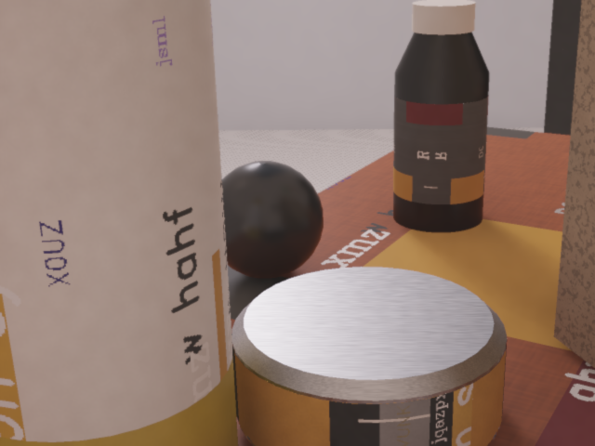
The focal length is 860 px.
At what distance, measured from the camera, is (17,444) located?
201mm

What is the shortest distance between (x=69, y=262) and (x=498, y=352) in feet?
0.423

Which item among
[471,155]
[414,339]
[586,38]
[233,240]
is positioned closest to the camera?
[414,339]

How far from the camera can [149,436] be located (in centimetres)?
20.6

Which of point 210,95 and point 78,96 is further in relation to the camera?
point 210,95

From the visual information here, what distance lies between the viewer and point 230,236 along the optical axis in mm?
357

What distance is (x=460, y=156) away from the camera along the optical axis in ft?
1.362

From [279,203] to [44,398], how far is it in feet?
0.568

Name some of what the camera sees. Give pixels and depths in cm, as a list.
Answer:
- can (368,361): 24.0 cm
- bottle (441,121): 40.9 cm

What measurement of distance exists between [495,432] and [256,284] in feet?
0.483

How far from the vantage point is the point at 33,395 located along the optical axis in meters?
0.195

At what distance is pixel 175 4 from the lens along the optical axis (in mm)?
183

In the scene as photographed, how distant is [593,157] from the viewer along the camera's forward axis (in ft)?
0.919

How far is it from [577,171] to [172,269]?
156 millimetres

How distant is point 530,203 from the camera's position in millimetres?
465

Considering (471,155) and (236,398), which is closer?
(236,398)

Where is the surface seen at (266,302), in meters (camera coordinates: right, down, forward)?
(-0.010, 0.026, 0.278)

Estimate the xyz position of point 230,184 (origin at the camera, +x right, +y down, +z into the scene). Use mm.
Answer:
(-28, -16, 362)
